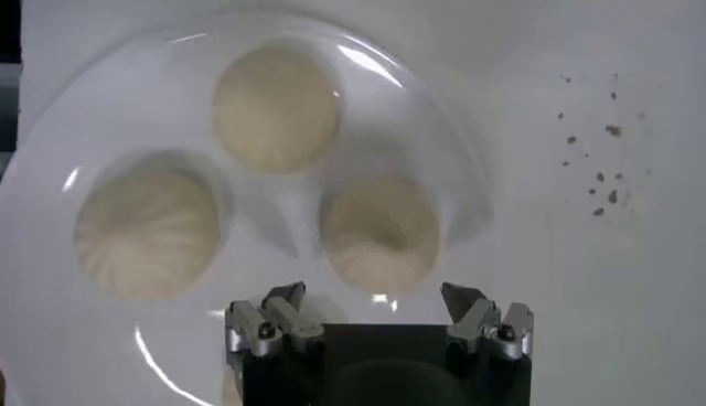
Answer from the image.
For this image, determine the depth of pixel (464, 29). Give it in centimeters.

Roughly 29.0 cm.

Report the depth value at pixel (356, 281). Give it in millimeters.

I'd say 266 mm.

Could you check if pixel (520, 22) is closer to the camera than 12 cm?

no

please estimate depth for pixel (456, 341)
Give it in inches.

Around 6.0 in.

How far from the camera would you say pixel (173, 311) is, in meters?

Looks like 0.247 m.

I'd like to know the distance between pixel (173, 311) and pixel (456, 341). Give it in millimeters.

roughly 192 mm

